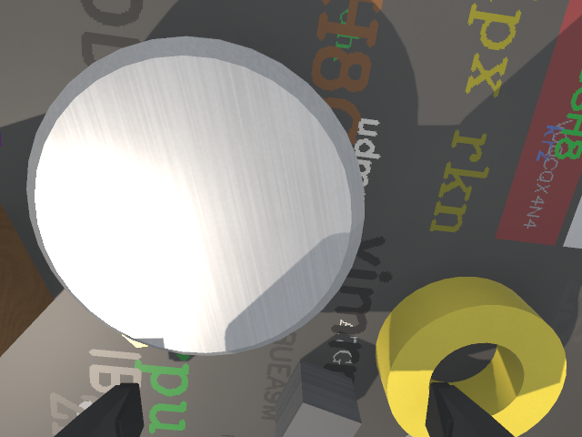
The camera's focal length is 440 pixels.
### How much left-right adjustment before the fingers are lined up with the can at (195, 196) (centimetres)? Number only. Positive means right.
-2.1

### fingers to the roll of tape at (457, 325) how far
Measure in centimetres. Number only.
6.2

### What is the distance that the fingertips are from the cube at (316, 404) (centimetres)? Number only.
1.1

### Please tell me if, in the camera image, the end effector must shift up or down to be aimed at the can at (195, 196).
up

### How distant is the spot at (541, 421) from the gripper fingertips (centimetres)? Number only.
11.1

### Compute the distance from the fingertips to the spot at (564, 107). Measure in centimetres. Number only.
13.0

